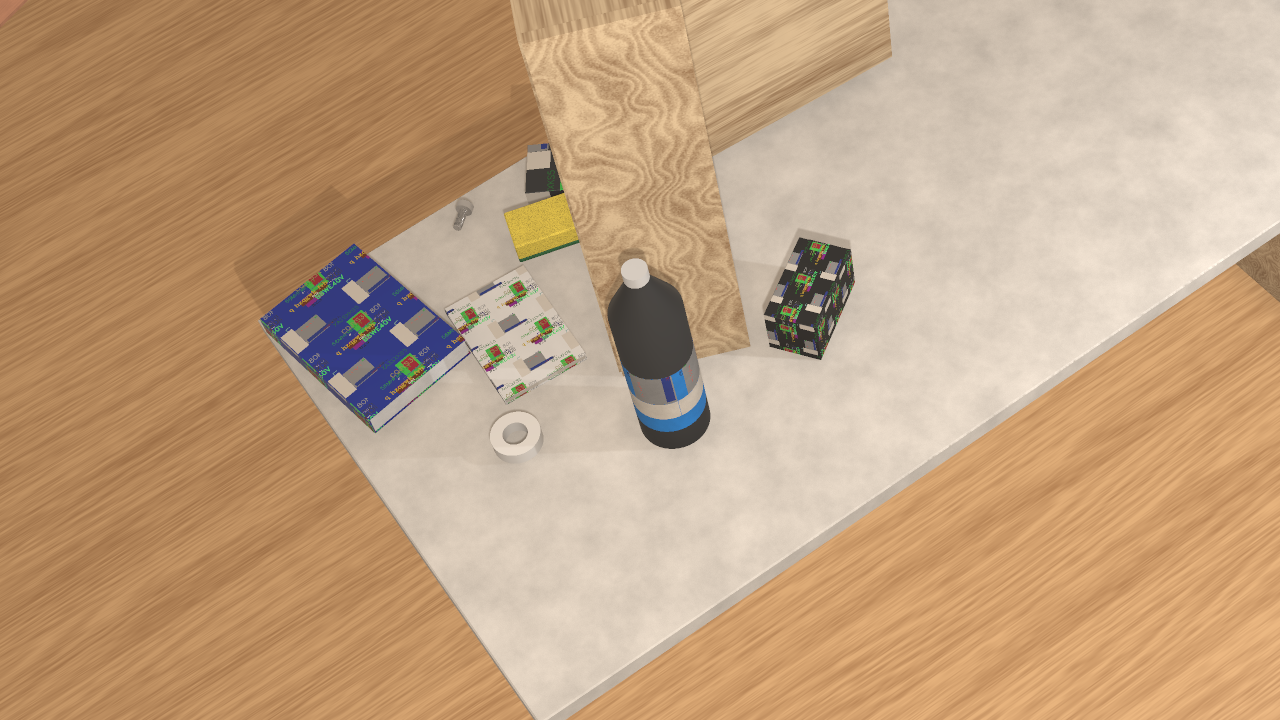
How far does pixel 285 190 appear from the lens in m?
3.596

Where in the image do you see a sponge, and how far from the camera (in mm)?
(541,227), 2612 mm

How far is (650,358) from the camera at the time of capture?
2.267 m

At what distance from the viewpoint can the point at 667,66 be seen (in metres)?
2.063

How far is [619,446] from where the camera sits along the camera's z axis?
8.020 feet

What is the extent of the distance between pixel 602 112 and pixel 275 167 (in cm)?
165.3

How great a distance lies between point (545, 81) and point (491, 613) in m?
0.658

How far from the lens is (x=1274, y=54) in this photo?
8.595ft

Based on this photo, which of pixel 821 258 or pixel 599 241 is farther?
pixel 821 258

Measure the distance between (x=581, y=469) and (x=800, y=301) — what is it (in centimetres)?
33.7

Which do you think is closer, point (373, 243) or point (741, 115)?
point (741, 115)

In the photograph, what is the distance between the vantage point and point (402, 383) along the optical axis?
251.2 centimetres

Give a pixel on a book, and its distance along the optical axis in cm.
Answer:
[365,337], 256.2 cm

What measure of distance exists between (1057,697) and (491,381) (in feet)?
3.120

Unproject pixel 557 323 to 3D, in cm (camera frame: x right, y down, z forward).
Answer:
(-10.5, -4.7, 255.0)

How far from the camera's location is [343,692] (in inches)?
118.62

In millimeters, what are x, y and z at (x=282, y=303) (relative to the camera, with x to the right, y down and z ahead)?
(-469, -74, 2615)

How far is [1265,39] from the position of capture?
2.636 meters
